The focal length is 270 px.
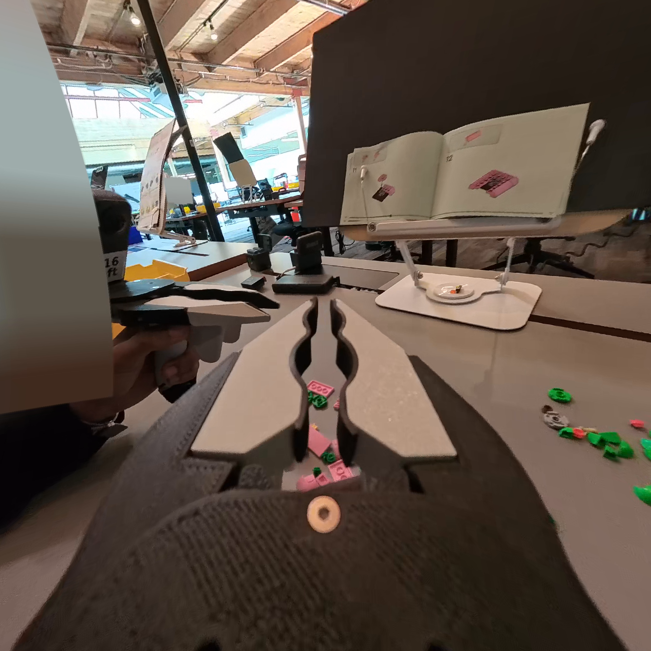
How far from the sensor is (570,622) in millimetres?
39

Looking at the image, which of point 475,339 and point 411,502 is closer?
point 411,502

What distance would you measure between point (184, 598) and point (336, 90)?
538mm

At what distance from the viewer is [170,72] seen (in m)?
1.312

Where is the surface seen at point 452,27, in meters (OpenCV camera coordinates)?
(0.147, -0.343, 0.315)

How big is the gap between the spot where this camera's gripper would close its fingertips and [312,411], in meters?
0.174

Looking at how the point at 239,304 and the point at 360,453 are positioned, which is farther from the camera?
the point at 239,304

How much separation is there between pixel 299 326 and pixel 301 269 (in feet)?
2.075

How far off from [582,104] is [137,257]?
143.0 cm

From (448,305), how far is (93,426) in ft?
1.559

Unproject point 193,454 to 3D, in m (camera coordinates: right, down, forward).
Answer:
(-0.031, 0.030, 0.064)

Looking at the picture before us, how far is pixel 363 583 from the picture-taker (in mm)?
42

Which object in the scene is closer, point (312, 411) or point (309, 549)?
point (309, 549)

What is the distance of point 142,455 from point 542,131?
1.329ft

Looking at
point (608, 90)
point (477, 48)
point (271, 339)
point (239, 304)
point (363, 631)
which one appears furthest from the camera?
point (477, 48)

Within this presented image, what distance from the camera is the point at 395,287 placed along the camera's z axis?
0.534 m

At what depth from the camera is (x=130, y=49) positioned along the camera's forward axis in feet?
15.987

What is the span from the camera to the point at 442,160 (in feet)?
1.104

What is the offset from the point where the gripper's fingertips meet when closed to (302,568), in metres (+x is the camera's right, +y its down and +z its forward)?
(-0.004, 0.053, -0.109)

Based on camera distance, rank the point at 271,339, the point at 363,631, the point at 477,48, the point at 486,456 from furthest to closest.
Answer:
1. the point at 477,48
2. the point at 271,339
3. the point at 486,456
4. the point at 363,631

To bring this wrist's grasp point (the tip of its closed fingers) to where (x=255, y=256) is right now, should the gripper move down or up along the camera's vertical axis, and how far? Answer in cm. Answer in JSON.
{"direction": "up", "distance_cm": 17.8}

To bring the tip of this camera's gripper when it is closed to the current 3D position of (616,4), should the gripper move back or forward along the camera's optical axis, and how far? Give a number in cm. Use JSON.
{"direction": "forward", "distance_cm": 9.2}

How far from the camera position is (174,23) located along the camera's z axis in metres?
4.189

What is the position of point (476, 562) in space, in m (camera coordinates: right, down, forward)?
(0.024, 0.038, 0.044)

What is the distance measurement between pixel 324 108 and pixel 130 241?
5.938 feet

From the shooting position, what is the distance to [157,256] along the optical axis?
1.150 meters

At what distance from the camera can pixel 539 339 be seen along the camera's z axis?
333 millimetres
